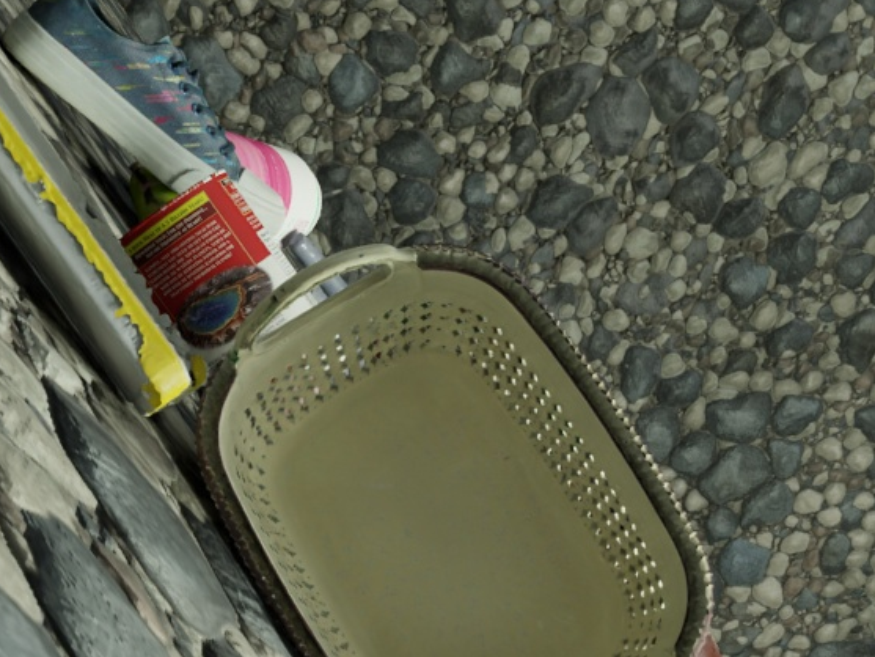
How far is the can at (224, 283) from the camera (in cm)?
85.1
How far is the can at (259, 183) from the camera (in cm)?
117.6
